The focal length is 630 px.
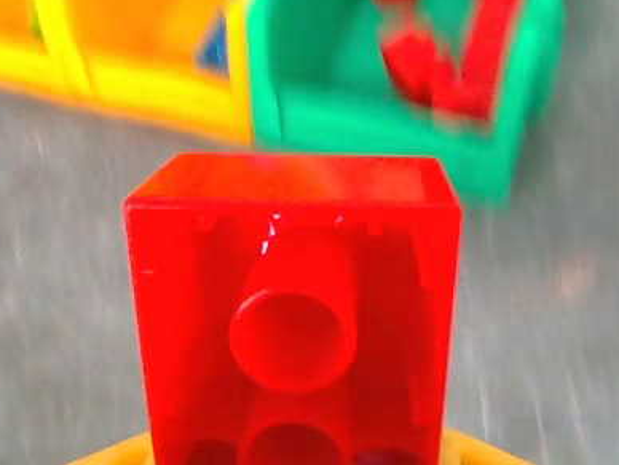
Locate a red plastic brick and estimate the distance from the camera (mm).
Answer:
(294, 379), 58 mm

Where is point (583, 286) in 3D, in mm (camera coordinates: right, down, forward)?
(115, 23, 261)

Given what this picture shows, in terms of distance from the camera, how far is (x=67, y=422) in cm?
32.5

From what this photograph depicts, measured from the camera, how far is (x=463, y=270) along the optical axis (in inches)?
11.00

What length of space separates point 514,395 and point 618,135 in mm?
123

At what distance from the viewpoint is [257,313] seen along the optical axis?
2.24 inches

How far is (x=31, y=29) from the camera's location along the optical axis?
42.6cm

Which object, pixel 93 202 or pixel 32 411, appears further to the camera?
pixel 93 202

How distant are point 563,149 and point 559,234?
0.04m

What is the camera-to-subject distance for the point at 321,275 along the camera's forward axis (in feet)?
0.18

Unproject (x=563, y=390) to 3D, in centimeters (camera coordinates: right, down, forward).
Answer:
(10.3, 6.4, 25.1)

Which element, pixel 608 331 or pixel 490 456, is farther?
pixel 608 331

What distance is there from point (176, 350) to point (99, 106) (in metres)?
0.31

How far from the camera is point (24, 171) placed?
390mm

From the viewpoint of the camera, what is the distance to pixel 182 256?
0.06 m

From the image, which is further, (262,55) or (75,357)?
(75,357)

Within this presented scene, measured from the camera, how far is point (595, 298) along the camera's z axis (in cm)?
25.8

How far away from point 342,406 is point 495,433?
218 mm
